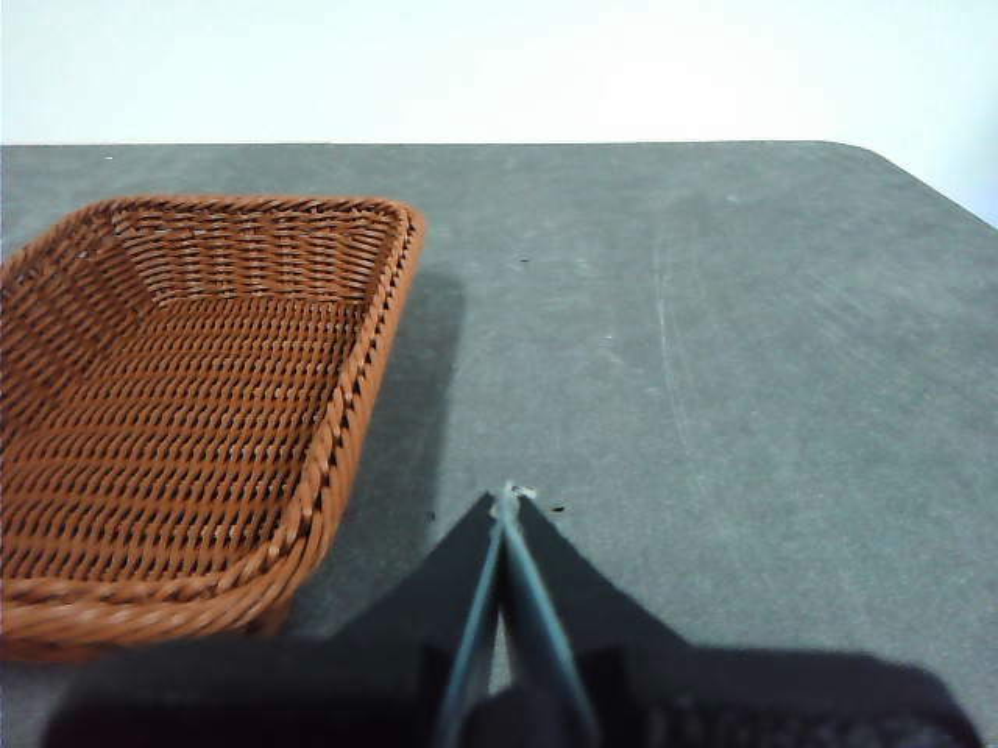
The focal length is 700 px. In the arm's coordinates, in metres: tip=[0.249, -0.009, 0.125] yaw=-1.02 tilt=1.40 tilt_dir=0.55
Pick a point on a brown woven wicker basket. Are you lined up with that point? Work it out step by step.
Brown woven wicker basket: at (195, 343)
Going straight down, the gripper lands: below the picture
Offset right in the picture ≈ -0.168 m
Offset up in the picture ≈ 0.235 m
Picture right, in the arm's axes = (cos(yaw), sin(yaw)) = (cos(-1.02), sin(-1.02)) = (0.523, -0.852)
Picture up, in the arm's axes = (-sin(yaw), cos(yaw)) = (0.852, 0.523)
Move = offset right * picture right + offset up * picture up = -0.168 * (0.523, -0.852) + 0.235 * (0.852, 0.523) = (0.112, 0.266) m
Goal = tip + move = (0.249, -0.009) + (0.112, 0.266) = (0.361, 0.257) m
Distance to move = sqrt(0.112^2 + 0.266^2) = 0.289 m
Lined up (within 0.02 m)? 0.289 >= 0.02, so no
